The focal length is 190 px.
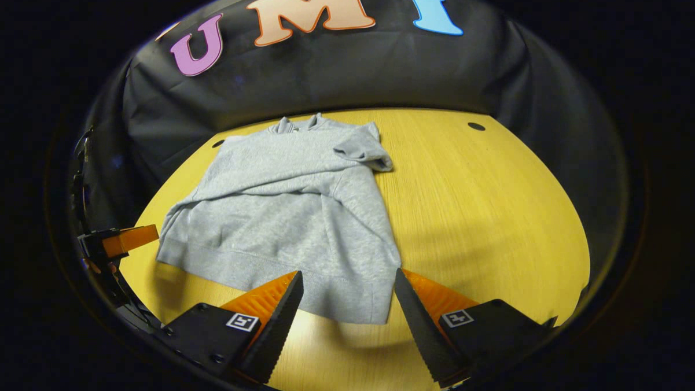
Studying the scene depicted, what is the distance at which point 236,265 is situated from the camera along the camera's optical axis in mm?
190

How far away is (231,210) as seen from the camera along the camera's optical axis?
26.1 centimetres

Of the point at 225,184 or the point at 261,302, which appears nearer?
the point at 261,302

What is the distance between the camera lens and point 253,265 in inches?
7.48

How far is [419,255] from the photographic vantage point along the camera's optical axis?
0.185 metres

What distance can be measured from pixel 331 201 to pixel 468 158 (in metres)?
0.273

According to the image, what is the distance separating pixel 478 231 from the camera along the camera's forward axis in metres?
0.191

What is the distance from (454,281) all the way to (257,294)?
0.185m

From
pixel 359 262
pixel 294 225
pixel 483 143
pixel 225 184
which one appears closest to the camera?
pixel 359 262

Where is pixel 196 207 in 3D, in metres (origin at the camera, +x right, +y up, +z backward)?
(-0.281, -0.026, -0.261)

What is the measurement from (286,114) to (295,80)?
0.451ft

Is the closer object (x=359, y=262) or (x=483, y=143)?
(x=359, y=262)

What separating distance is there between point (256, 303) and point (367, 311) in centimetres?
10.8

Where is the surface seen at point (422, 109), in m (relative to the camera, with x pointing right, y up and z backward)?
(0.240, 0.314, -0.499)

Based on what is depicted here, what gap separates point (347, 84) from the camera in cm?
46.0

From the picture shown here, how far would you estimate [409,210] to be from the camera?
0.232 m

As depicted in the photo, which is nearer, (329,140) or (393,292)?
(393,292)

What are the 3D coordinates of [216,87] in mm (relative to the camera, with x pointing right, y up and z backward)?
(-462, 434, -421)

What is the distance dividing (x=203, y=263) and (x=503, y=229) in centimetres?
42.6

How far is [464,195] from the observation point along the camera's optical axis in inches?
9.27

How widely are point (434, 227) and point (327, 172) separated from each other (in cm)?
17.1

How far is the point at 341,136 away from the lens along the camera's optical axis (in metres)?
0.351

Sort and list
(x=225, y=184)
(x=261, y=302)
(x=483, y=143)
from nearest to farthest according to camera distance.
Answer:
(x=261, y=302)
(x=225, y=184)
(x=483, y=143)
